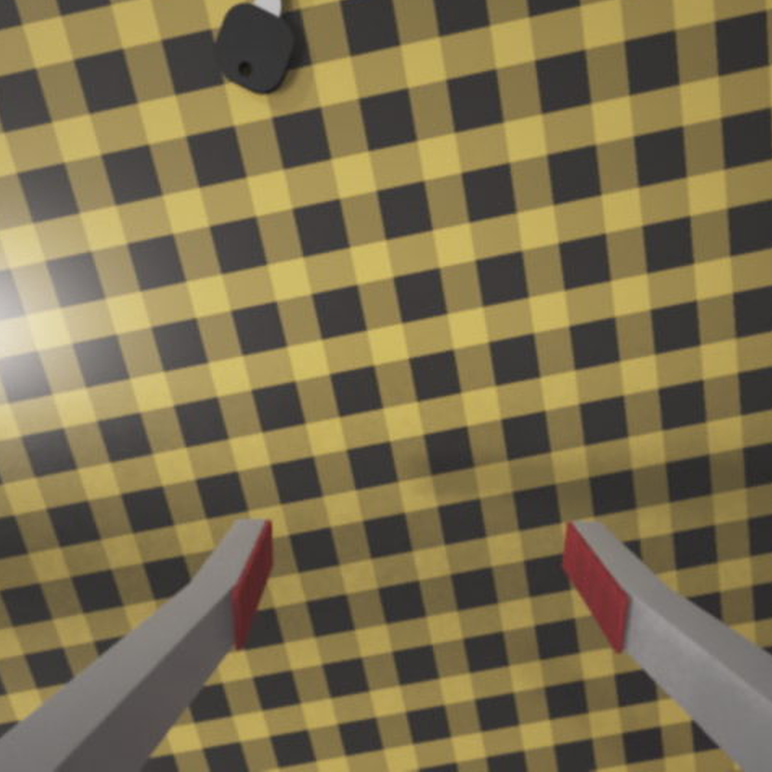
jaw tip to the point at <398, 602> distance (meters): 0.066
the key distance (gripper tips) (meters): 0.143
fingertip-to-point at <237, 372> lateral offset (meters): 0.056 left
